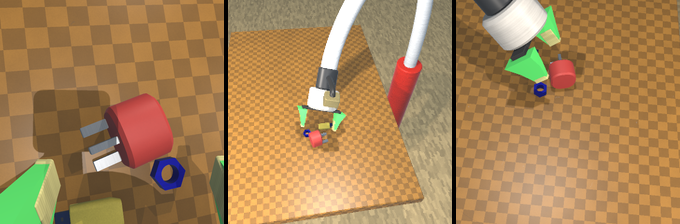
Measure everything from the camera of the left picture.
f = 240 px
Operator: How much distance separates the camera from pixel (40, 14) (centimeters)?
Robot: Approximately 16.5 centimeters.
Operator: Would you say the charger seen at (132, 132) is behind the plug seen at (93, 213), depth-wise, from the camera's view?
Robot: no
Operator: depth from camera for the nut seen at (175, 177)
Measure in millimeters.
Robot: Depth: 160 millimeters.
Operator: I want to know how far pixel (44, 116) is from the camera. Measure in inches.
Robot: 6.2 inches or so.
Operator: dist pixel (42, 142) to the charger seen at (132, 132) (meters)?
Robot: Roughly 0.065 meters in a straight line.
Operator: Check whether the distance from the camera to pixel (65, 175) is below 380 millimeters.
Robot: yes
